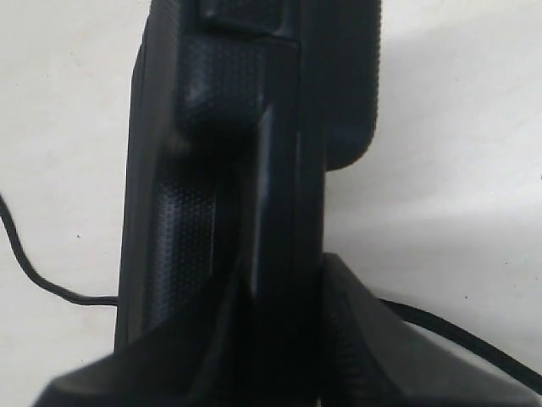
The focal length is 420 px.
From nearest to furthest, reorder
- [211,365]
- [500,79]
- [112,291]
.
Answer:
[211,365], [500,79], [112,291]

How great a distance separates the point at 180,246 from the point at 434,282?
18.1cm

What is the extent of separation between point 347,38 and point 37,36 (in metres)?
0.405

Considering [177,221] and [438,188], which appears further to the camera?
[438,188]

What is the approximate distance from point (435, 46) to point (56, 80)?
1.076ft

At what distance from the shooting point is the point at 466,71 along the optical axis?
0.782ft

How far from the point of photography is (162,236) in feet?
0.341

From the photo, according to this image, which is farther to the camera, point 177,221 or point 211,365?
point 177,221

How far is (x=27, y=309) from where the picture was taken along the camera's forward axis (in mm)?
386

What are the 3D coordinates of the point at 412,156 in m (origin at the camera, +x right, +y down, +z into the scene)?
(0.084, -0.018, 0.247)

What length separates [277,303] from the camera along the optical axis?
0.295 ft

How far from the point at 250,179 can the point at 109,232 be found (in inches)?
11.34

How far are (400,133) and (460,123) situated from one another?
0.033m

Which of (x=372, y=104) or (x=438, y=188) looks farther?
(x=438, y=188)

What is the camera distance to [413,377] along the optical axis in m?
0.059

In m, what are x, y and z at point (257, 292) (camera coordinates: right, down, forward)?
(-0.003, 0.023, 0.092)

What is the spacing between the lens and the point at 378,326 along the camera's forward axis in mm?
78

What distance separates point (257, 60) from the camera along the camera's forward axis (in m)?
0.091

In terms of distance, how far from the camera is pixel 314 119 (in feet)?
0.310

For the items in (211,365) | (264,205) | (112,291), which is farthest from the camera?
(112,291)

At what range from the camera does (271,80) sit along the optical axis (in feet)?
0.299

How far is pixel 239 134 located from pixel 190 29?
24mm

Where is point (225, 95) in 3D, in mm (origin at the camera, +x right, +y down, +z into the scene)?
(-9, -19, 88)
